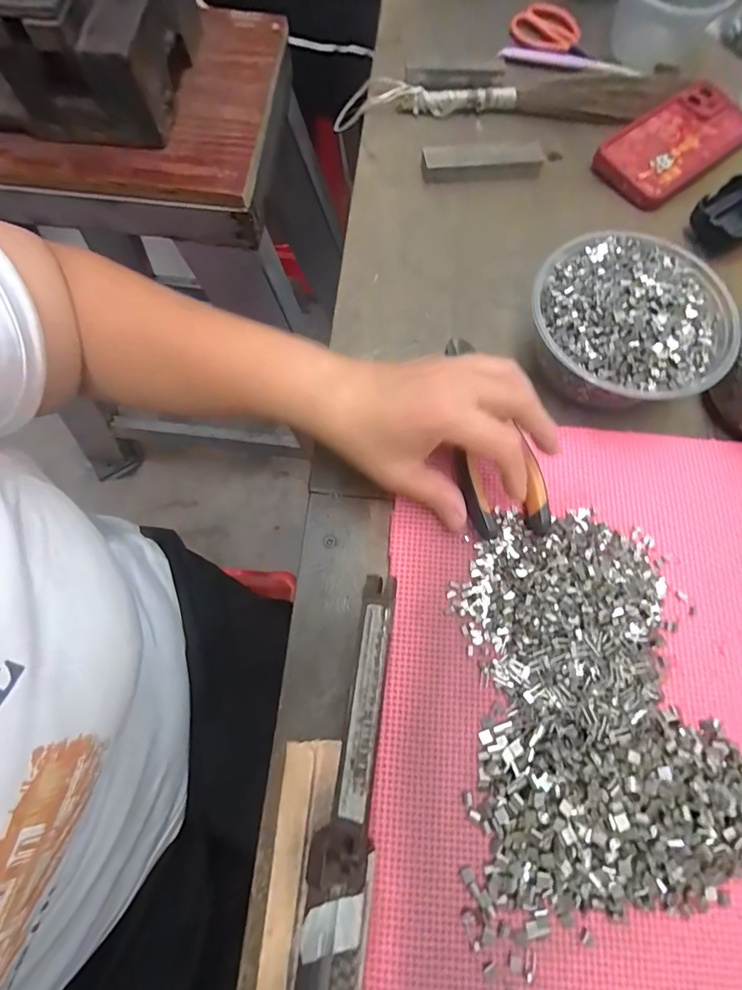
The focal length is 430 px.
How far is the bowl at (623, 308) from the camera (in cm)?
30.2
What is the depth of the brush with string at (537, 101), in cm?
41.9
